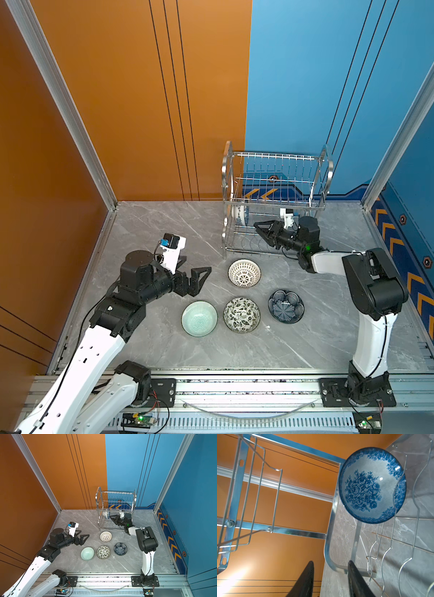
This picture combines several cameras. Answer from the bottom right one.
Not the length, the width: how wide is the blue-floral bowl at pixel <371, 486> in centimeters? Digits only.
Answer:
11.9
